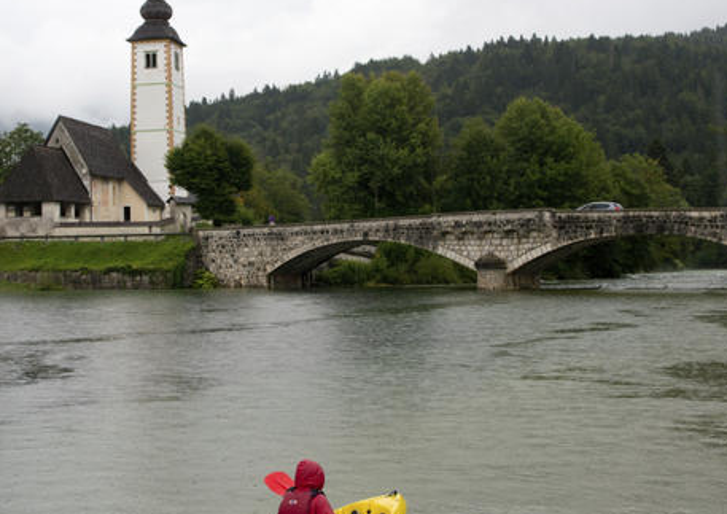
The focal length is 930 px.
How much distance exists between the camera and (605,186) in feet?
259

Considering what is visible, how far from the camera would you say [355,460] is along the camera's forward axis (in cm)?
1334

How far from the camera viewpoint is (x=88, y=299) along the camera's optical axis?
171 ft

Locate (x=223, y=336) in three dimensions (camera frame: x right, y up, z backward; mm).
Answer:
(-4786, -2720, -31330)

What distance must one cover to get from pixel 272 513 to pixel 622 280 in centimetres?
6552

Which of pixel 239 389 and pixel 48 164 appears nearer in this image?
pixel 239 389

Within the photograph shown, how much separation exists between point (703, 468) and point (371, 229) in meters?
47.7

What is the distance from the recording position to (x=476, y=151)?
7638 cm

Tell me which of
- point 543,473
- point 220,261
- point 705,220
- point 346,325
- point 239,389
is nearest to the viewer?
point 543,473

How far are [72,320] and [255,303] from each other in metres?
13.4

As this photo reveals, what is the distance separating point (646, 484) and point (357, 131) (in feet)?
211

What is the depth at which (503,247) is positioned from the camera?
56.1 m

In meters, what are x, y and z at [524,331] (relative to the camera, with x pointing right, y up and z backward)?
(5.31, -2.50, -31.31)

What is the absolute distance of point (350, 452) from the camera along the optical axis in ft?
45.5

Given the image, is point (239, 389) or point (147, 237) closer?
point (239, 389)

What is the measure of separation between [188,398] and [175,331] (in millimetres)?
14484

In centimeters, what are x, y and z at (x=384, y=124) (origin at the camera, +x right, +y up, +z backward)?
(158, 1045, -7409)

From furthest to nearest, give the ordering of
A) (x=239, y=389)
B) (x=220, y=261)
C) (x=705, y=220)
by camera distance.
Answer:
(x=220, y=261) > (x=705, y=220) > (x=239, y=389)

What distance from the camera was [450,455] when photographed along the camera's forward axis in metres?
13.6

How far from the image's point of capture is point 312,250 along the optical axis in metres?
63.2

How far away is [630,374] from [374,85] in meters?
56.2

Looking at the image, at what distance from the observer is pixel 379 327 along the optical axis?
34.4 m

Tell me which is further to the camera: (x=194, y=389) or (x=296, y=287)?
(x=296, y=287)
